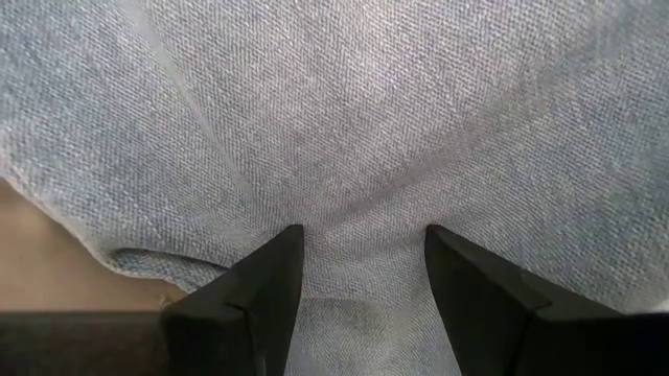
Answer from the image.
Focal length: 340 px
Query: Where is the denim @ (345, 136) relative to my fingertips, in my own frame? Answer in centimeters.
Result: Left 0.8 centimetres / up 3.6 centimetres / back 0.1 centimetres
